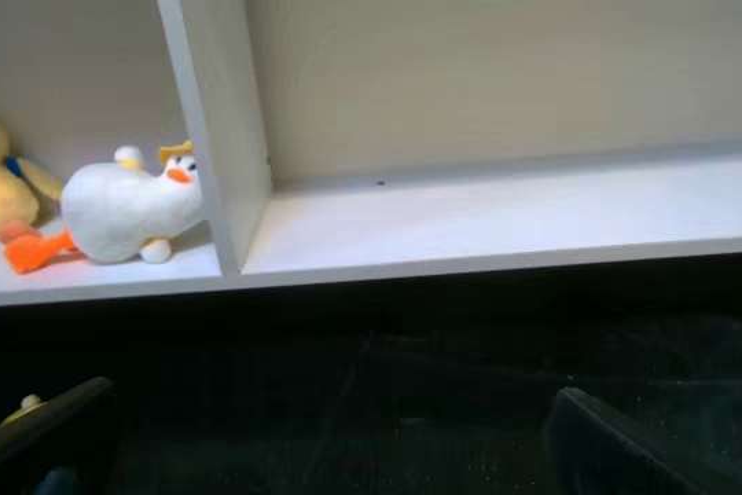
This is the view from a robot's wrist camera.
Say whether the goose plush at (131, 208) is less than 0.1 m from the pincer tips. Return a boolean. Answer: false
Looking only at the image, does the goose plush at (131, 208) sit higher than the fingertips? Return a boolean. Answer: true
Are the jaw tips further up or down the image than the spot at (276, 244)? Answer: down
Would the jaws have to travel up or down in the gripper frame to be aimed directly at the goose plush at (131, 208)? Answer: down
